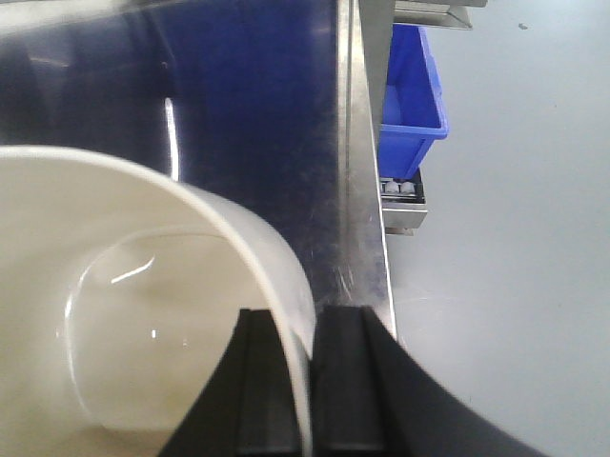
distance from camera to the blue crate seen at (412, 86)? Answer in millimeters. 1198
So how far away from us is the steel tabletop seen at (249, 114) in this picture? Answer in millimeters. 420
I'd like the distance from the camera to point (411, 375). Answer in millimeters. 81
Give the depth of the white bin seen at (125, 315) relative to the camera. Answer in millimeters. 174
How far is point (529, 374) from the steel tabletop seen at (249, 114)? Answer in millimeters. 907
